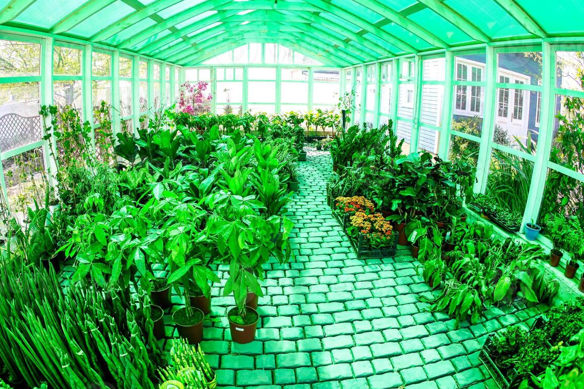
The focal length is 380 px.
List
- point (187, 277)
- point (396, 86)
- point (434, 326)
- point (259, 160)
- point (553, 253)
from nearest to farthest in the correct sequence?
point (187, 277)
point (434, 326)
point (553, 253)
point (259, 160)
point (396, 86)

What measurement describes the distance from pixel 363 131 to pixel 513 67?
3.89 m

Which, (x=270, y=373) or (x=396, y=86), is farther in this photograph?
(x=396, y=86)

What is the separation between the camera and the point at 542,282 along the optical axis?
4.23 meters

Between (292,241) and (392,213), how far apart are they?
1635 millimetres

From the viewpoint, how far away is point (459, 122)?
738 centimetres

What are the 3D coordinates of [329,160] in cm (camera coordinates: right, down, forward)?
(107, -98, 1103)

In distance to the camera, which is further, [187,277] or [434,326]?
[434,326]

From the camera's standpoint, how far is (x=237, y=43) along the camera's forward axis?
14281 millimetres

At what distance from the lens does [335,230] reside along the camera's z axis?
605cm

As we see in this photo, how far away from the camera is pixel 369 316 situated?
3.97 metres

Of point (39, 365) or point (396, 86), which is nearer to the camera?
point (39, 365)

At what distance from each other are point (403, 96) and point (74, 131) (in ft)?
25.6

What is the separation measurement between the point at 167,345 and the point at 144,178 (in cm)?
283

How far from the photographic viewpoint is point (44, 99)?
576 centimetres

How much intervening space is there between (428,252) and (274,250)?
92.7 inches

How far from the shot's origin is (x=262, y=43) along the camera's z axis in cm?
1482

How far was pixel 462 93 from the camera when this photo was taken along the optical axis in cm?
729

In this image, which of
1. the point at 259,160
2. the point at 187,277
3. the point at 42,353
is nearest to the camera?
the point at 42,353

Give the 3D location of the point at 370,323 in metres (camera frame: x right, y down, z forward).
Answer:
(0.77, 1.27, 3.88)

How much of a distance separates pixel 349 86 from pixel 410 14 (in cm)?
953

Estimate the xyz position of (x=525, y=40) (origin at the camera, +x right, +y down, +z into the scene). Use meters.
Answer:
(3.15, -2.09, 5.28)

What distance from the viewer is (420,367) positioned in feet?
11.0
